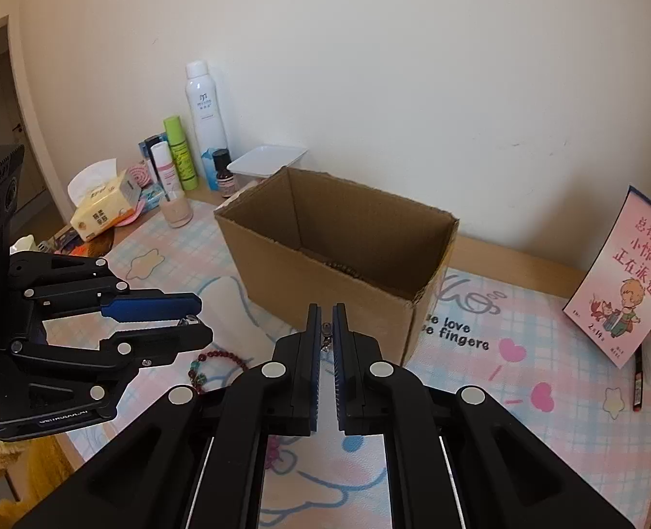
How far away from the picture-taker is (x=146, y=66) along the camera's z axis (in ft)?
1.479

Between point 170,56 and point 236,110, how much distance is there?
202 millimetres

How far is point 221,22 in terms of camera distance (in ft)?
1.089

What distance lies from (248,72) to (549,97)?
419 millimetres

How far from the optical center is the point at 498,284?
0.302 metres

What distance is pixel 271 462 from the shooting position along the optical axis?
0.631 ft

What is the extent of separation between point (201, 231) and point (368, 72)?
1.060 ft

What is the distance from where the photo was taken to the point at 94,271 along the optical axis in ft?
0.464

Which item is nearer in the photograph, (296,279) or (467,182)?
(296,279)

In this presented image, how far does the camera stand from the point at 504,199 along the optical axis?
327 millimetres

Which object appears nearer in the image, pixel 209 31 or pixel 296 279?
pixel 296 279

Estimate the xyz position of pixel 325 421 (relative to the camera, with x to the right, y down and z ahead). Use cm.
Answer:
(0.0, 12.9, 21.9)

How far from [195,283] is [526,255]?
432 millimetres

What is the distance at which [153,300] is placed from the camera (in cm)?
14.5

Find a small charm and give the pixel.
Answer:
(326, 330)

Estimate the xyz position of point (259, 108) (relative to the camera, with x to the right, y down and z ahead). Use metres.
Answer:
(-0.105, -0.245, 0.417)

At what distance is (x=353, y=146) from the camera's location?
15.34 inches

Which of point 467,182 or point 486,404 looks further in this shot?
point 467,182
